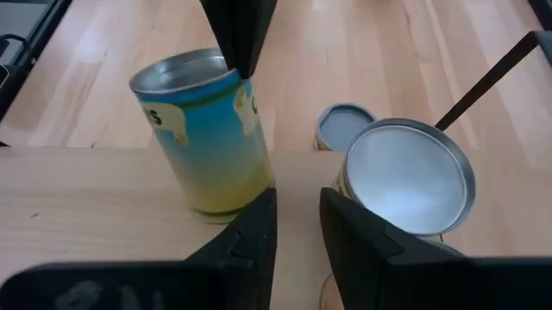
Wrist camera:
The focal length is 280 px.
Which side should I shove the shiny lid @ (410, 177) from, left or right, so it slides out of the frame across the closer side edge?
Left
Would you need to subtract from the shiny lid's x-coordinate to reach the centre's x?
Yes
